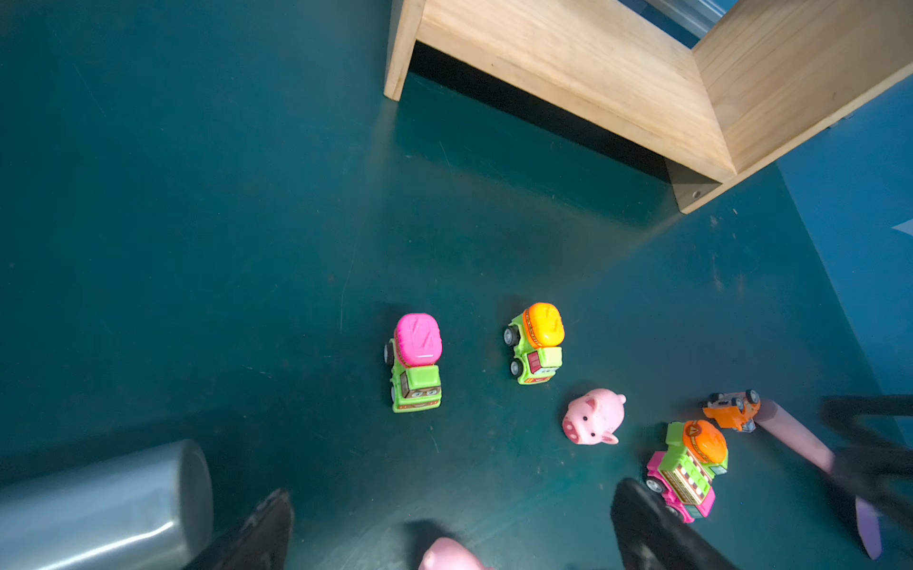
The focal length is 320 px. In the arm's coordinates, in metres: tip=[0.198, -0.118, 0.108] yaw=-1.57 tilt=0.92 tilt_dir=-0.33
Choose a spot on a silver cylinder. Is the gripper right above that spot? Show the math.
Silver cylinder: pixel (121, 513)
Going straight down, the gripper lands at: (376, 479)
Gap right in the image ~ -0.096 m
Gap up in the image ~ -0.005 m
Image right, in the arm's axes = (cos(yaw), sin(yaw)) = (cos(-1.57), sin(-1.57)) = (0.001, -1.000)
Image up, in the arm's axes = (-sin(yaw), cos(yaw)) = (1.000, 0.001)
Move = gap right * image right + gap up * image up = -0.096 * (0.001, -1.000) + (-0.005) * (1.000, 0.001) = (-0.005, 0.096) m
Goal = tip + move = (0.198, -0.118) + (-0.005, 0.096) = (0.193, -0.022) m
Distance to move = sqrt((-0.005)**2 + 0.096**2) = 0.096 m
Lined up (within 0.02 m)? 0.096 >= 0.02, so no
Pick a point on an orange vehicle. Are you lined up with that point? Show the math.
Orange vehicle: pixel (733, 408)
Going straight down, the gripper lands at: (376, 479)
Gap right in the image ~ 0.314 m
Gap up in the image ~ 0.046 m
Image right, in the arm's axes = (cos(yaw), sin(yaw)) = (cos(-1.57), sin(-1.57)) = (0.001, -1.000)
Image up, in the arm's axes = (-sin(yaw), cos(yaw)) = (1.000, 0.001)
Move = gap right * image right + gap up * image up = 0.314 * (0.001, -1.000) + 0.046 * (1.000, 0.001) = (0.046, -0.314) m
Goal = tip + move = (0.198, -0.118) + (0.046, -0.314) = (0.244, -0.432) m
Distance to move = sqrt(0.046**2 + (-0.314)**2) = 0.317 m
Lined up (within 0.02 m)? 0.317 >= 0.02, so no
